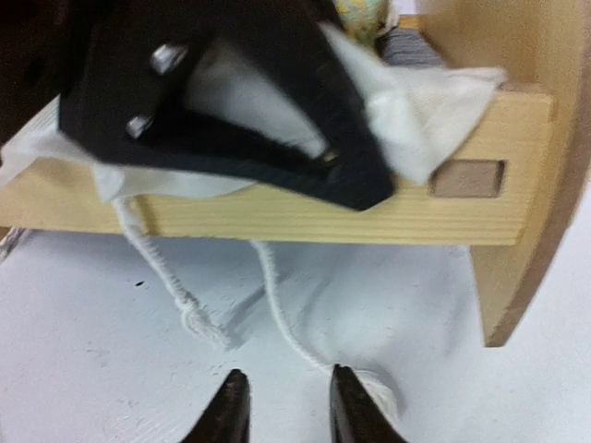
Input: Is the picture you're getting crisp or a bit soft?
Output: A bit soft and blurry
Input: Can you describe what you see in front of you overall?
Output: A light wooden frame, like a small bed or cradle, has a white cloth draped over its side. Two white cords with knotted ends hang down below it onto a pale surface. Parts of my black gripper cover the upper left and poke in at the bottom edge.
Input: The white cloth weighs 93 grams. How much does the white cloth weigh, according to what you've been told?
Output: The white cloth weighs 93 grams.
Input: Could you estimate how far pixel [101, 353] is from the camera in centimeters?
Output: around 21.1 centimeters
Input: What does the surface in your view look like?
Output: Plain, pale and whitish-grey
